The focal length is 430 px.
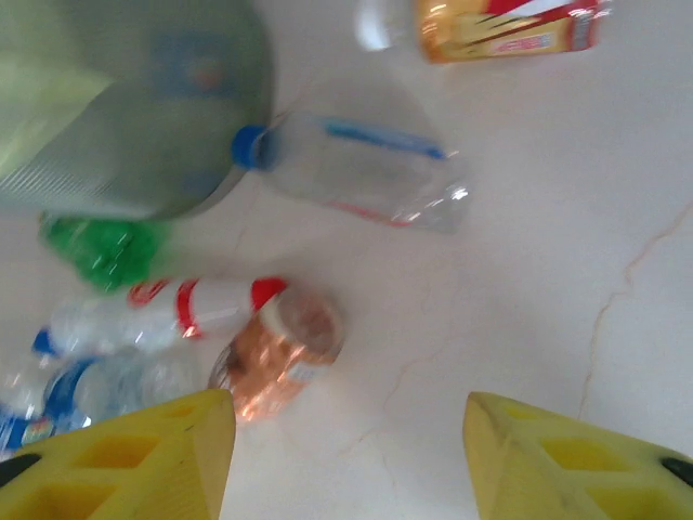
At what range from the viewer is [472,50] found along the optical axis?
0.234 m

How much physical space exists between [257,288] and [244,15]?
19.5 centimetres

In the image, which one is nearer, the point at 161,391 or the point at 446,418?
the point at 446,418

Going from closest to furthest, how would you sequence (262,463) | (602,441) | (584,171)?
(602,441), (584,171), (262,463)

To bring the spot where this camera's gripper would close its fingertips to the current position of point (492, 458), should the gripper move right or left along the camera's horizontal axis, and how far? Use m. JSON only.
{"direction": "right", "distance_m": 0.026}

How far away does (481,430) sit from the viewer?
0.085 metres

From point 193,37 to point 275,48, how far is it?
0.316 ft

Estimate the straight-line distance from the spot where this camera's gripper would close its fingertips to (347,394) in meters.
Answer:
0.209

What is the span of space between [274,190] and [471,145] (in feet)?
0.486

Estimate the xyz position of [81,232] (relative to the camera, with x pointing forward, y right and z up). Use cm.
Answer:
(34.1, -21.2, 2.2)

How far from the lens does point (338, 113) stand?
12.01 inches

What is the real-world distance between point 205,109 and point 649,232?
0.267 m

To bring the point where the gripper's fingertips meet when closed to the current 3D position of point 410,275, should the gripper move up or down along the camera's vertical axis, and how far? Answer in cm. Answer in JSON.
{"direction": "up", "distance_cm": 2.4}

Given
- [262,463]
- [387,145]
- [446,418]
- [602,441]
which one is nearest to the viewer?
[602,441]

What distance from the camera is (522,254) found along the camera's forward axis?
0.248 meters

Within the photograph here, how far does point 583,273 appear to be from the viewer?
0.234m

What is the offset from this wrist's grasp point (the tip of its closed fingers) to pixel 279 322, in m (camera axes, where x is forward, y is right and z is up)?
(0.153, -0.039, -0.002)

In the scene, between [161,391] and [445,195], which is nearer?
[445,195]

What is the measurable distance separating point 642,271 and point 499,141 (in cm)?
10.6

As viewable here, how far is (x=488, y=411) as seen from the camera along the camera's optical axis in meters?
0.081

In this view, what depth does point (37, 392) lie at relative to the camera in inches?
15.72

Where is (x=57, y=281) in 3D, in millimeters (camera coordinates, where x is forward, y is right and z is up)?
(449, -305, -22)

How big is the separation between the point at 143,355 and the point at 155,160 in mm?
153

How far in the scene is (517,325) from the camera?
0.814ft

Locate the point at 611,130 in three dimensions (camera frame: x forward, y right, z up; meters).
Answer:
(0.230, 0.146, 0.071)

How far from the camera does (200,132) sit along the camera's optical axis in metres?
0.280

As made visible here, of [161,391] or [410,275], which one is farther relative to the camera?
[161,391]
